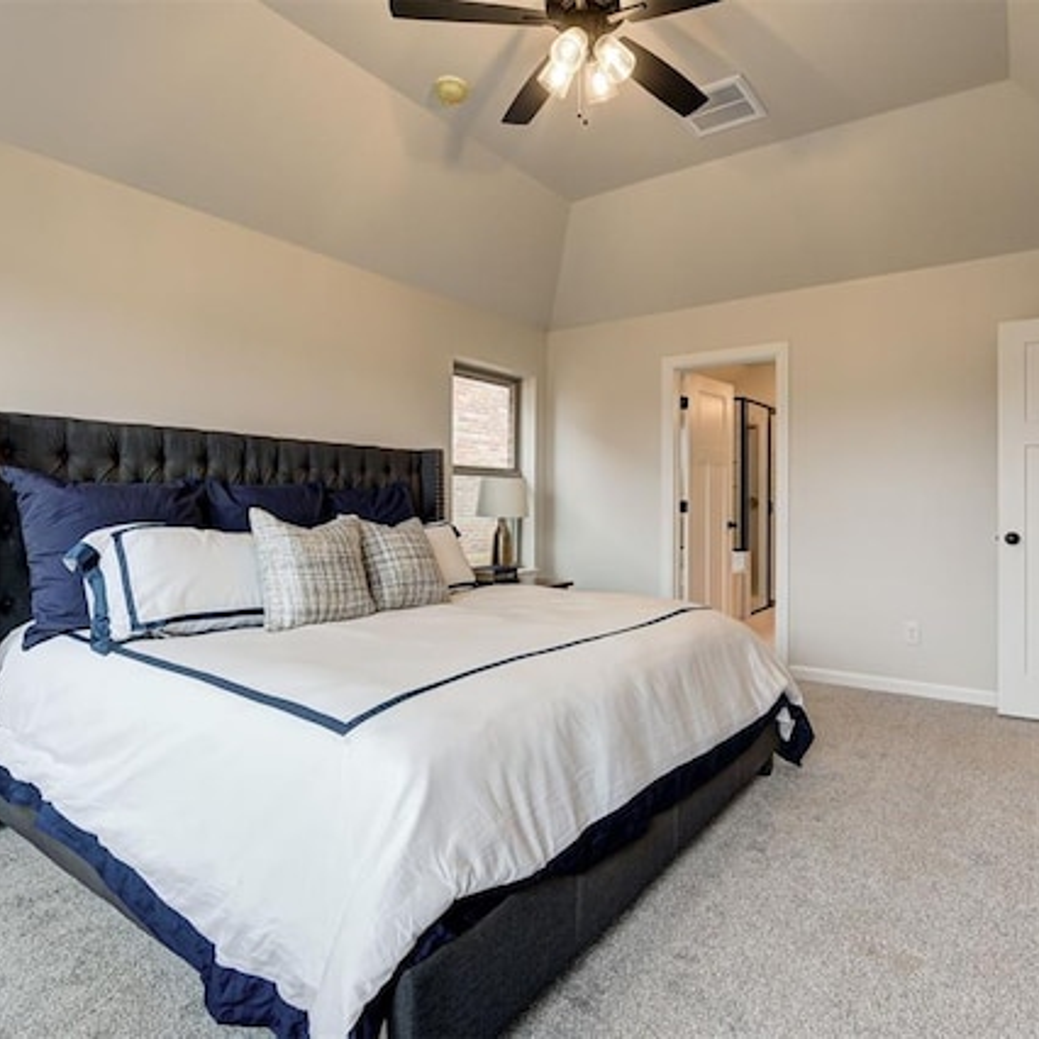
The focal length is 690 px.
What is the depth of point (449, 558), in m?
3.357
